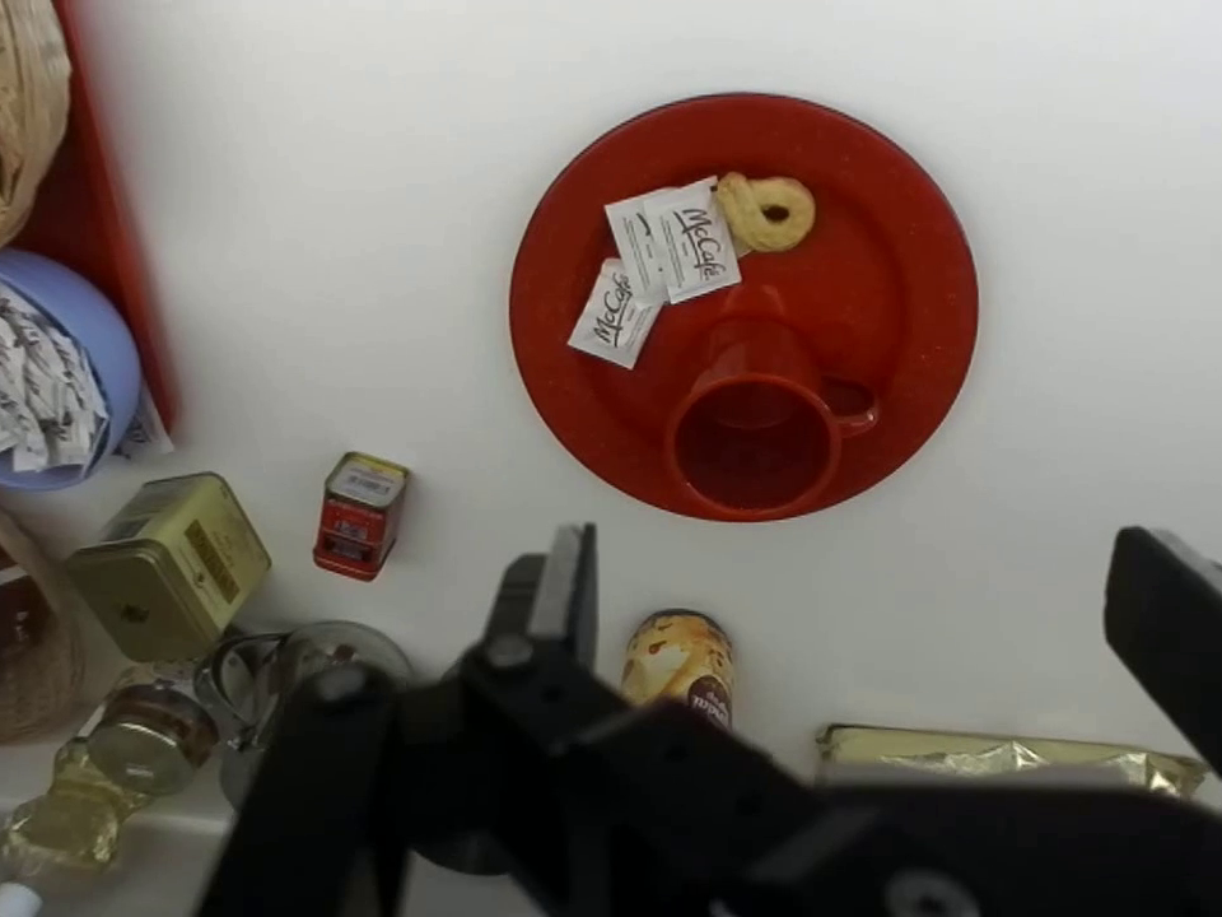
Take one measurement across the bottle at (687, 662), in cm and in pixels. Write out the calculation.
True span ≈ 7.2 cm
Edges: (626, 648), (735, 674)
Span in pixels = √((735 - 626)² + (674 - 648)²) = 112 px
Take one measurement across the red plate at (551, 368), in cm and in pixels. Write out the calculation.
True span ≈ 24.6 cm
Edges: (511, 306), (976, 306)
Span in pixels = 976 - 511 = 465 px
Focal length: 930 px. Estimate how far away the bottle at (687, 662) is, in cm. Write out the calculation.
Distance = focal length × true span / span in pixels = 930 × 7.2 / 112 = 59.8 cm
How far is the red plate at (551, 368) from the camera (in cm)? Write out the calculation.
Distance = focal length × true span / span in pixels = 930 × 24.6 / 465 = 49.2 cm
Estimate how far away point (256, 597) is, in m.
0.665
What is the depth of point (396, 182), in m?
0.493
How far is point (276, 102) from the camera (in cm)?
47.7
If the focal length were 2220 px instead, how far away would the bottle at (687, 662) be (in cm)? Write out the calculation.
Distance = focal length × true span / span in pixels = 2220 × 7.2 / 112 = 142.7 cm
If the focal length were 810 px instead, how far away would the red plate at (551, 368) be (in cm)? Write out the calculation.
Distance = focal length × true span / span in pixels = 810 × 24.6 / 465 = 42.9 cm
